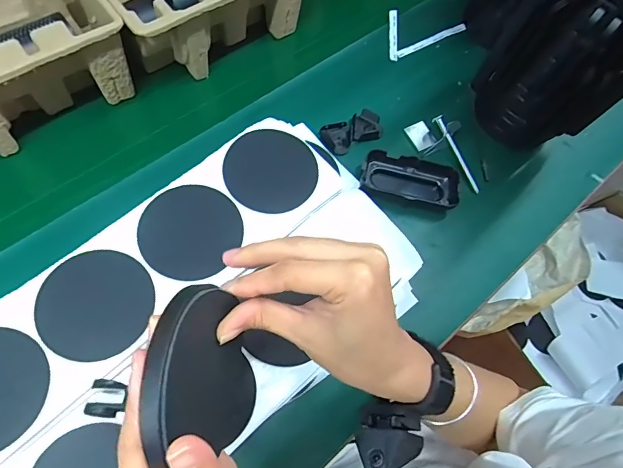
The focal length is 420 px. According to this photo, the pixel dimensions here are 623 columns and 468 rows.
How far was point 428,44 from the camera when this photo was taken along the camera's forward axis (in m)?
0.585

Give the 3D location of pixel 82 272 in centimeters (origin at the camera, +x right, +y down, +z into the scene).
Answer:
(-20.1, 3.4, 37.2)

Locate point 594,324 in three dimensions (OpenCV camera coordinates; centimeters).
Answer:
(66.0, 21.0, 98.8)

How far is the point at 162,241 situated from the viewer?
0.394 meters

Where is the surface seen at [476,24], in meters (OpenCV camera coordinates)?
(0.230, -0.293, 0.592)

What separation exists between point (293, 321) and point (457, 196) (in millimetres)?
299

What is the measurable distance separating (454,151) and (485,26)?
200mm

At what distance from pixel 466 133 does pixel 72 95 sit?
1.546ft

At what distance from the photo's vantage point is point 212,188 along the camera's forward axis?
41.8 cm

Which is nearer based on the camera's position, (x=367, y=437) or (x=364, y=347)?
(x=364, y=347)

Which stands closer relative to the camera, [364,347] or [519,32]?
[364,347]

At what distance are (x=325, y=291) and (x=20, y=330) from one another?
0.278m

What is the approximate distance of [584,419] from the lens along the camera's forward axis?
0.303 meters

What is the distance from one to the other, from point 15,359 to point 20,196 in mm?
231

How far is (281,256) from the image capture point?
24.5 cm

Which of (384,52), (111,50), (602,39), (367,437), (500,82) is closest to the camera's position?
(367,437)

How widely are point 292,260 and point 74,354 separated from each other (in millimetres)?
229

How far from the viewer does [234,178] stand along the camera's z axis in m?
0.423

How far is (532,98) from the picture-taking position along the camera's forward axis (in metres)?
0.459

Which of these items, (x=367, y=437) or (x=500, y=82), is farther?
(x=500, y=82)

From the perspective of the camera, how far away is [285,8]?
0.526m

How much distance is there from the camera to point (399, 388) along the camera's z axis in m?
0.276

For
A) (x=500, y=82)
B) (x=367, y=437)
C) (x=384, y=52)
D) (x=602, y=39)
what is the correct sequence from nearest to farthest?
(x=367, y=437), (x=602, y=39), (x=500, y=82), (x=384, y=52)
